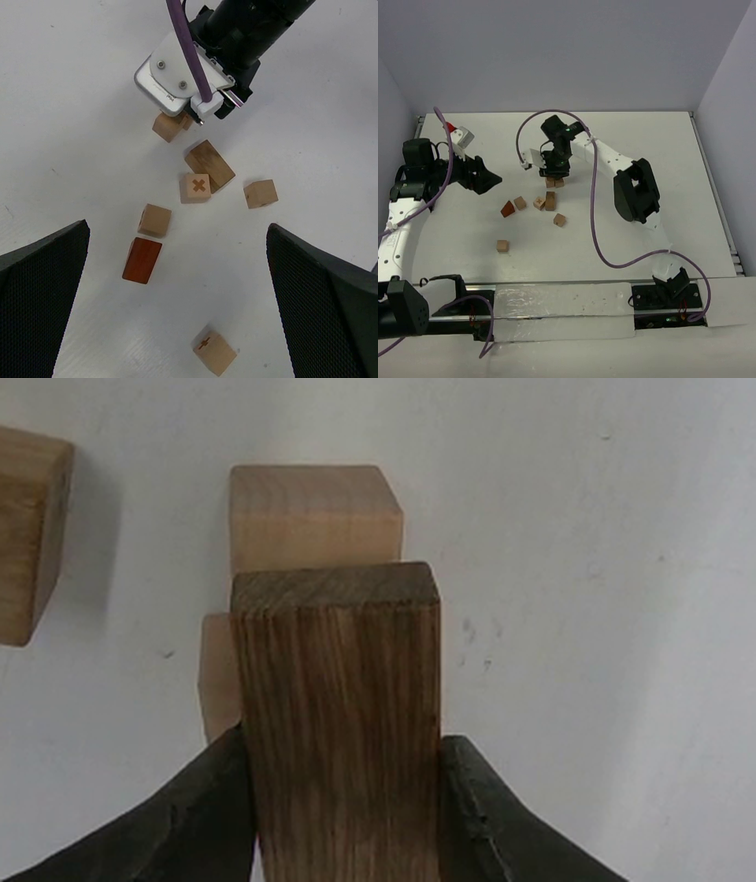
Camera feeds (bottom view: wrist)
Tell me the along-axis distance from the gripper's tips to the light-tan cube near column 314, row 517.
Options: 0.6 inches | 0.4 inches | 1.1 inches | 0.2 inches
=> 1.1 inches
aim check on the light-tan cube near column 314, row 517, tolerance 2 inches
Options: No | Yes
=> Yes
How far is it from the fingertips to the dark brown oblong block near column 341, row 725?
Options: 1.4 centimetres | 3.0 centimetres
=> 1.4 centimetres
